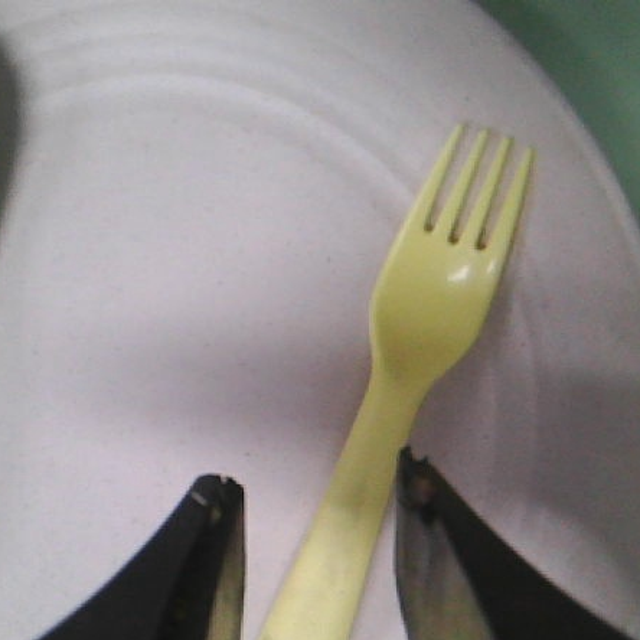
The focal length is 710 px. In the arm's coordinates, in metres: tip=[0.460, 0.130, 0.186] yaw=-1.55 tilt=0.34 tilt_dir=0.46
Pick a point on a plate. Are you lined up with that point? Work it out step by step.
Plate: at (212, 165)
Spot straight below the gripper: (351, 451)
Gap right in the image ≈ -0.032 m
Gap up in the image ≈ 0.070 m
Image right, in the arm's axes = (cos(yaw), sin(yaw)) = (cos(-1.55), sin(-1.55)) = (0.021, -1.000)
Image up, in the arm's axes = (-sin(yaw), cos(yaw)) = (1.000, 0.021)
Move = gap right · image right + gap up · image up = -0.032 · (0.021, -1.000) + 0.070 · (1.000, 0.021) = (0.069, 0.033) m
Target = tip + move = (0.460, 0.130) + (0.069, 0.033) = (0.529, 0.163) m
Distance to move = √(0.069² + 0.033²) = 0.076 m
Lined up (within 0.02 m)? 0.076 ≥ 0.02, so no
